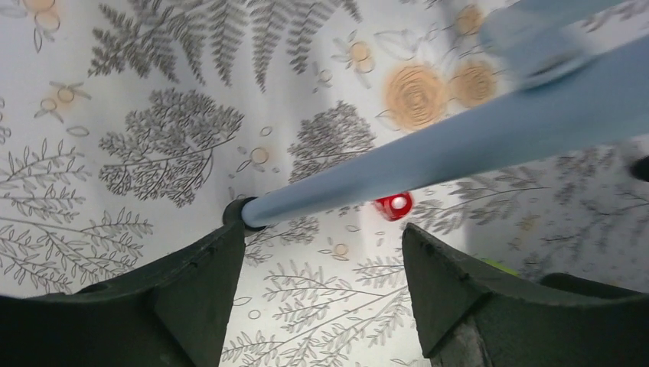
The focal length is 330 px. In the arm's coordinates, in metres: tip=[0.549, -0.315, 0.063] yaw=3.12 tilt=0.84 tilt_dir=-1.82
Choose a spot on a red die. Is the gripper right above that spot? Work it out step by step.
Red die: pixel (392, 206)
Going straight down, the gripper lands at: (304, 215)
Error right in the picture ≈ 0.046 m
Error up in the picture ≈ 0.007 m
Picture right, in the arm's axes = (cos(yaw), sin(yaw)) = (cos(3.12), sin(3.12)) = (-1.000, 0.022)
Picture up, in the arm's axes = (-sin(yaw), cos(yaw)) = (-0.022, -1.000)
Move = error right × picture right + error up × picture up = 0.046 × (-1.000, 0.022) + 0.007 × (-0.022, -1.000) = (-0.046, -0.006) m
Target = tip + move = (0.549, -0.315) + (-0.046, -0.006) = (0.503, -0.321) m
Distance to move = √((-0.046)² + (-0.006)²) = 0.046 m
Lined up (within 0.02 m)? 0.046 ≥ 0.02, so no
